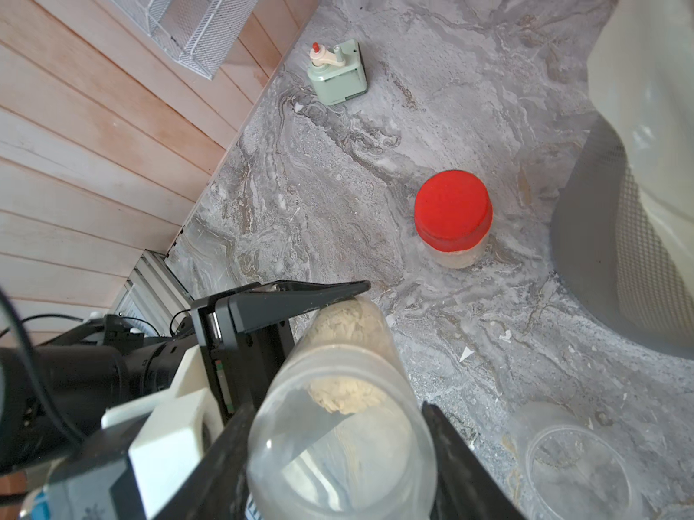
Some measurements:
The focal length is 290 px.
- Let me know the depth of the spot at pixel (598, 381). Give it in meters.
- It's 0.305 meters away.
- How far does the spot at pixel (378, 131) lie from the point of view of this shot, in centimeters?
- Its depth is about 46.8 centimeters.
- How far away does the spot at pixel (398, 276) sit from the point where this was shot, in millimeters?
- That's 408 millimeters.
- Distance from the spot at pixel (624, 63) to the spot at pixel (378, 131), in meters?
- Somewhere around 0.380 meters.
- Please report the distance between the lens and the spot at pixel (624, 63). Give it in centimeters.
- 11.3 centimeters, roughly.
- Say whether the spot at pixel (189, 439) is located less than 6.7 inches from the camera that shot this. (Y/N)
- Y
